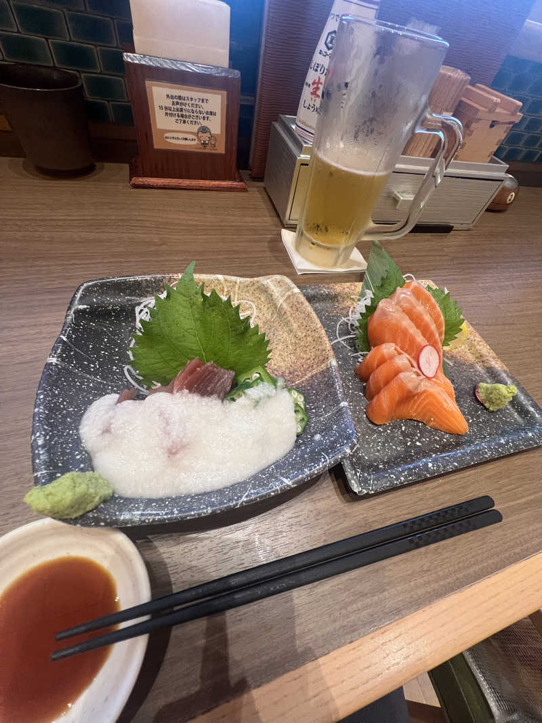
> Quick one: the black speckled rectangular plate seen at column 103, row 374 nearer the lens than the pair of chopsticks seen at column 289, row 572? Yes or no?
No.
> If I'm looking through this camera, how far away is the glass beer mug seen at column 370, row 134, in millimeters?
About 280 mm.
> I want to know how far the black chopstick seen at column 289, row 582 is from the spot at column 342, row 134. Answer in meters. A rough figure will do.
Around 0.28 m.
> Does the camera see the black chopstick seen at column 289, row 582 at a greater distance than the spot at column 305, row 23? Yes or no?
No.
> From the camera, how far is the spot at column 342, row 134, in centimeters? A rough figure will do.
About 29 cm from the camera.
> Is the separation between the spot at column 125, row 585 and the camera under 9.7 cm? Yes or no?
No.
